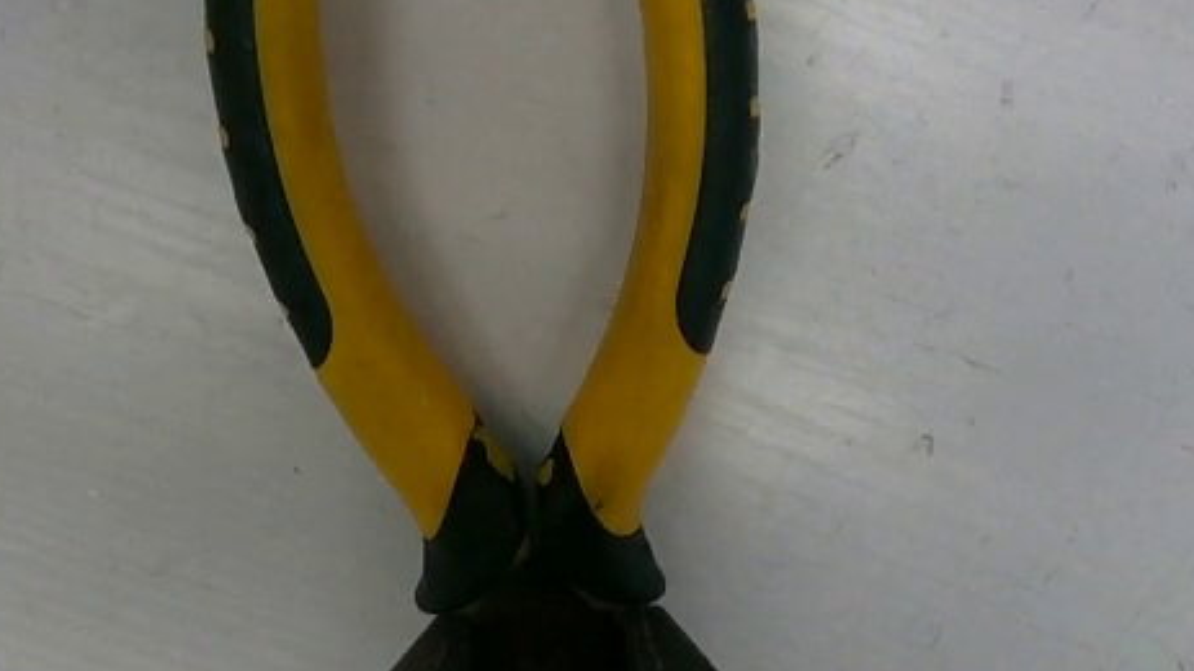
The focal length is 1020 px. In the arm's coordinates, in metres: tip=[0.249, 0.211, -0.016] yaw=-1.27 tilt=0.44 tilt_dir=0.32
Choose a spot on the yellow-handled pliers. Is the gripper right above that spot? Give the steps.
Yellow-handled pliers: pixel (550, 558)
Where the gripper would land: (540, 633)
Gap right in the image ~ 0.002 m
Gap up in the image ~ 0.018 m
Image right, in the arm's axes = (cos(yaw), sin(yaw)) = (cos(-1.27), sin(-1.27)) = (0.296, -0.955)
Image up, in the arm's axes = (-sin(yaw), cos(yaw)) = (0.955, 0.296)
Move = gap right * image right + gap up * image up = 0.002 * (0.296, -0.955) + 0.018 * (0.955, 0.296) = (0.018, 0.003) m
New position = tip + move = (0.249, 0.211) + (0.018, 0.003) = (0.267, 0.214) m
Distance to move = sqrt(0.018**2 + 0.003**2) = 0.018 m
Lined up (within 0.02 m)? 0.018 < 0.02, so yes
